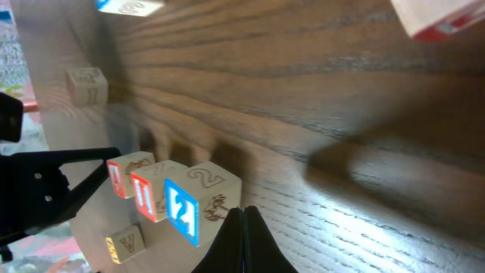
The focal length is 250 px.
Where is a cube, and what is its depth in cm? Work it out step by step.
Pixel: (148, 177)
Endpoints: (141, 212), (163, 160)
Size in pixels = sqrt((163 - 141)**2 + (212 - 160)**2) = 56 px
Physical size ~ 3.8 cm
Depth = focal length * physical size / size in pixels = 250 * 3.8 / 56 = 17.0 cm
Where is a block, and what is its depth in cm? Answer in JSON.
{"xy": [202, 188], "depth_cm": 12.3}
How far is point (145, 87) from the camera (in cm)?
19.0
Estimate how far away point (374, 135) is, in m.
0.081
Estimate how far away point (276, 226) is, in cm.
12.3
